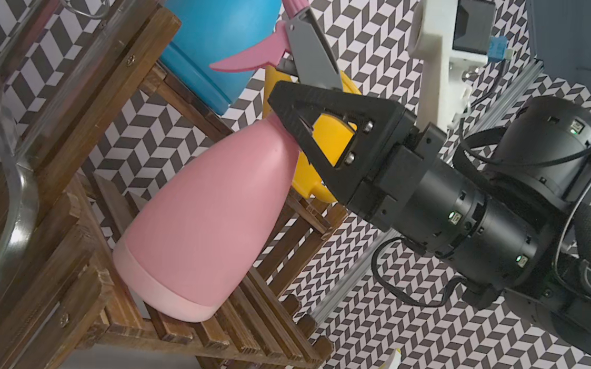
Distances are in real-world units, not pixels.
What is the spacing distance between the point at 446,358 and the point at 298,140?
711 mm

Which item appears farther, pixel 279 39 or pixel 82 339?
pixel 279 39

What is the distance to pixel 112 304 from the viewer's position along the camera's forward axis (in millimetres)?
210

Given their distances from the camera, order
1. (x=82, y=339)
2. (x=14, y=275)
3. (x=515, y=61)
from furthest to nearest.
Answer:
(x=515, y=61)
(x=14, y=275)
(x=82, y=339)

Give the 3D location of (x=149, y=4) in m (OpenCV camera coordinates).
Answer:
(-0.096, -0.109, 0.259)

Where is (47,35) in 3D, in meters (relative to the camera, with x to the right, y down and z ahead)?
(-0.293, -0.159, 0.458)

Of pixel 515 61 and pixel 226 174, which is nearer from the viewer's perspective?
pixel 226 174

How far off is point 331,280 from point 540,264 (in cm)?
69.1

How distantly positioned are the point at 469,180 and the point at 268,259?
0.298 metres

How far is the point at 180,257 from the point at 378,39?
2.014 feet

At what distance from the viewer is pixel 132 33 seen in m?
0.259

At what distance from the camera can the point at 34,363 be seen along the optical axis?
0.634 feet

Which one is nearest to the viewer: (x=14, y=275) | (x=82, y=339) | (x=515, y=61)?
(x=82, y=339)

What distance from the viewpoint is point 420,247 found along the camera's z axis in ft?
0.850

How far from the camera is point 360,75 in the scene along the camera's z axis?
72.1cm

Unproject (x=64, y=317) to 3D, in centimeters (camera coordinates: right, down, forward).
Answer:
(-13.1, 7.1, 19.3)

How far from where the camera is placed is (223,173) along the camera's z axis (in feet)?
0.771

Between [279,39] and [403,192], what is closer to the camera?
[403,192]

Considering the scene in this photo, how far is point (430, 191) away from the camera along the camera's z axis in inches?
9.16

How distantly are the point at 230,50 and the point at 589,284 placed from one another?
0.306 metres

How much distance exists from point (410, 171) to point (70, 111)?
0.766ft

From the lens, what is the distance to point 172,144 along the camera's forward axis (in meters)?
0.597

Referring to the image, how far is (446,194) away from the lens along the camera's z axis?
0.233 m
